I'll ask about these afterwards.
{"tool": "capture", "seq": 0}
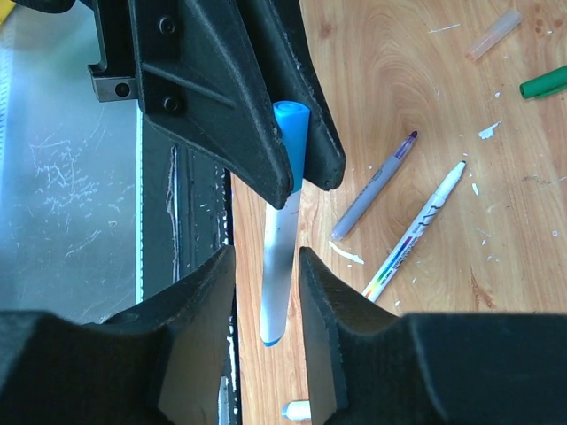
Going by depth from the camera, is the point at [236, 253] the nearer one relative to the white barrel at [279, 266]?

Nope

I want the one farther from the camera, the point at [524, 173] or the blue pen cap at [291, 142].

point at [524, 173]

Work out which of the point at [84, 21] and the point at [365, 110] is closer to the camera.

point at [365, 110]

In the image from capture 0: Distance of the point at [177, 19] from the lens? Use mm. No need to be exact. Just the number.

126

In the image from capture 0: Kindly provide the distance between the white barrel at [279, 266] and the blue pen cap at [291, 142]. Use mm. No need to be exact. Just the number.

55

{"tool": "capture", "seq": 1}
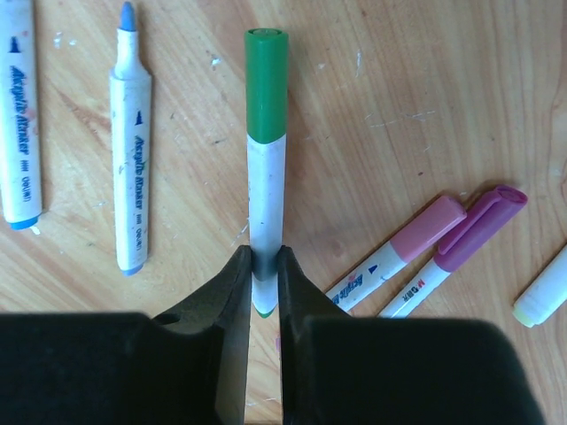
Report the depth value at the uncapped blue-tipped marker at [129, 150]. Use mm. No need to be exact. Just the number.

121

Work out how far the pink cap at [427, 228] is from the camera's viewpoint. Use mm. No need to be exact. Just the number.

137

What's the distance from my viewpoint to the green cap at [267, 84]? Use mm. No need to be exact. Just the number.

96

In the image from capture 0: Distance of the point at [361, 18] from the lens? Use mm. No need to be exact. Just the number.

307

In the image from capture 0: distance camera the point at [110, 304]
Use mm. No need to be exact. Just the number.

403

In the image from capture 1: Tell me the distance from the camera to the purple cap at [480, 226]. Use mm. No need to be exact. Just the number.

133

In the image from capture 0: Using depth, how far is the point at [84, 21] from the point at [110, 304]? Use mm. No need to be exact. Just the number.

434

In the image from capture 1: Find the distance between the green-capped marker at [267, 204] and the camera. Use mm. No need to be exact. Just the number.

121

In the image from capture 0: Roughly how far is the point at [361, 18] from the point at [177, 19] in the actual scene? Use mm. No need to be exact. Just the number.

236

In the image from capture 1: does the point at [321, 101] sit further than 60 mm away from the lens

Yep

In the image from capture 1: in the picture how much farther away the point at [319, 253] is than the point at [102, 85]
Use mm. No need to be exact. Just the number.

42

